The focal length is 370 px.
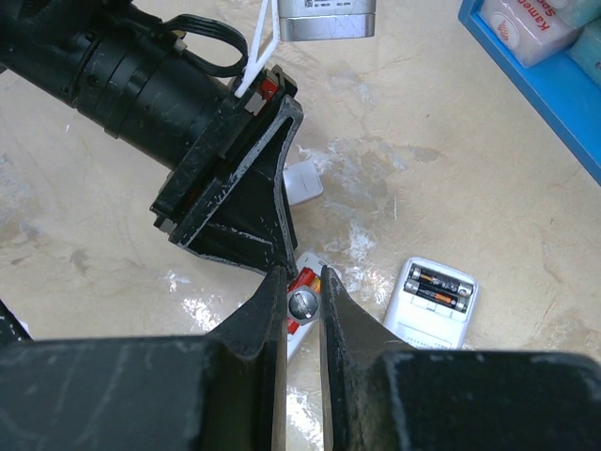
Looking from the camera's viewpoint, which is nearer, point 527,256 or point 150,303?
point 527,256

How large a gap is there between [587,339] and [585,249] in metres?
0.07

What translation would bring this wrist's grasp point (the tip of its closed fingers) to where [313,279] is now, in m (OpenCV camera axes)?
(0.005, 0.017, 0.119)

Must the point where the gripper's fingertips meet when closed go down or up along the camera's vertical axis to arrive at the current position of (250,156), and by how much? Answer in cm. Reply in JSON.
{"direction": "up", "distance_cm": 5.4}

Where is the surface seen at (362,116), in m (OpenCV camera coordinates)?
(0.047, -0.099, 0.319)

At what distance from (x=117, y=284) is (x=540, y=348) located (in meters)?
0.33

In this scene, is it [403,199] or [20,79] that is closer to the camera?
[403,199]

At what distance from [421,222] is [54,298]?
0.31m

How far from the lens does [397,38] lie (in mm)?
336

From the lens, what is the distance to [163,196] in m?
0.19

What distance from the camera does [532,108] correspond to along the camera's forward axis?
30.4 centimetres

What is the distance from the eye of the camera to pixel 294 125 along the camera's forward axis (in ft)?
0.58

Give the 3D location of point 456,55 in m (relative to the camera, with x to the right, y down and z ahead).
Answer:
(0.132, -0.155, 0.324)

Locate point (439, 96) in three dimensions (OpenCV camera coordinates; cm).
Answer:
(11.4, -11.6, 31.6)

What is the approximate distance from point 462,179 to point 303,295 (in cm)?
21.8

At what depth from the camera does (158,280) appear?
11.92 inches

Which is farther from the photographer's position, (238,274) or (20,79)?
(20,79)

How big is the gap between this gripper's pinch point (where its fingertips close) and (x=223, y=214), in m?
0.08

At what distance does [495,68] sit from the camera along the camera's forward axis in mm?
317

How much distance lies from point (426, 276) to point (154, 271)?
217mm

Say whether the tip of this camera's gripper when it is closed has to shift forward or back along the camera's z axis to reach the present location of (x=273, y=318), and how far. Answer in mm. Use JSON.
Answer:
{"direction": "back", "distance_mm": 54}

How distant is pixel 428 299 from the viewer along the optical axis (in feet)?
0.86

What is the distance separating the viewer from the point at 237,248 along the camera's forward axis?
0.735 ft

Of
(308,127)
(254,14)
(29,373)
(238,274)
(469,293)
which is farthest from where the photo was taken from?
(254,14)

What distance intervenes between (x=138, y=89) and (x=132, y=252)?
0.18 meters

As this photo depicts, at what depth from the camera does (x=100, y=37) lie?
0.16 meters

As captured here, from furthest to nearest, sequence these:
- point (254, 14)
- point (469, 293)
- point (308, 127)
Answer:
point (254, 14) → point (308, 127) → point (469, 293)
